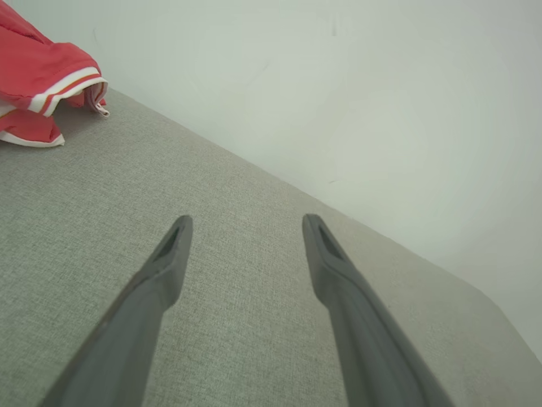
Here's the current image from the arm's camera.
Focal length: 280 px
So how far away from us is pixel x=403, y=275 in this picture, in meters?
about 0.442 meters
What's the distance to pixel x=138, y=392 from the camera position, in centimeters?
about 6.0 centimeters
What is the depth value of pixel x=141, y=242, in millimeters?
about 221 millimeters
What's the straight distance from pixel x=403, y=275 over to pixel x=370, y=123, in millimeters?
about 334 millimeters
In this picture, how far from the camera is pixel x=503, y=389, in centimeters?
about 35.0 centimeters
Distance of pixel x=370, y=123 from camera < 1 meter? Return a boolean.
true
